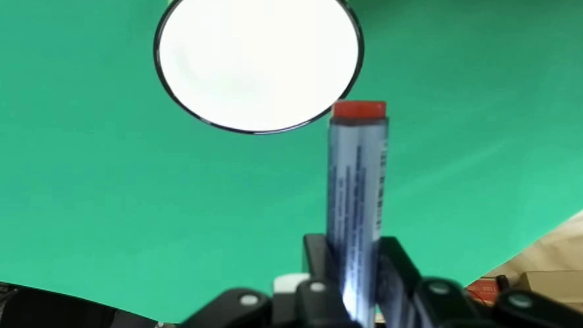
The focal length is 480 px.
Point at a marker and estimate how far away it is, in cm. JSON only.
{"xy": [356, 191], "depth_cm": 14.9}
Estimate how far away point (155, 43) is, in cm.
21.1
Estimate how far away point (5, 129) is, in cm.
38.2
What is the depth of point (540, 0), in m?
0.288
